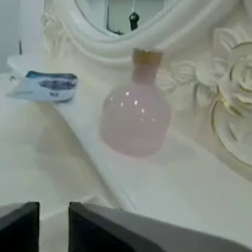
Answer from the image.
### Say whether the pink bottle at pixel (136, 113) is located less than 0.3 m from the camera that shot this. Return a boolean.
true

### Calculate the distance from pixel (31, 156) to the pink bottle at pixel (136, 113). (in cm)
Best guess: 20.7 cm.

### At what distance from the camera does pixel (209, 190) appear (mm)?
The camera is 188 mm from pixel (209, 190).

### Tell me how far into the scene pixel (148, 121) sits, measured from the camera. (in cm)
Roughly 19.3 cm.

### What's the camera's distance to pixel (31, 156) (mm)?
Maybe 289 mm.

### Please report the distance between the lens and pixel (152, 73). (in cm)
Roughly 18.3 cm.

